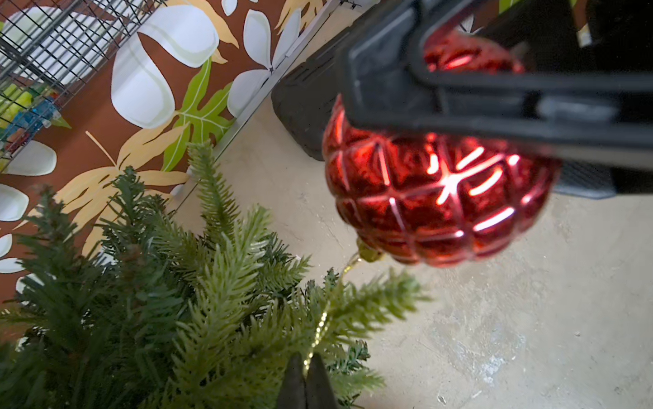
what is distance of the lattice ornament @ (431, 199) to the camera roughly 6.4 centimetres
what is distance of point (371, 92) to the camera roughly 5.7 centimetres
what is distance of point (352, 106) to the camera roughly 5.7 centimetres
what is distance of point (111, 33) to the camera roughly 34.5 centimetres
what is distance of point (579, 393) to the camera roughly 32.2 centimetres
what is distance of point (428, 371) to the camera roughly 35.2 centimetres
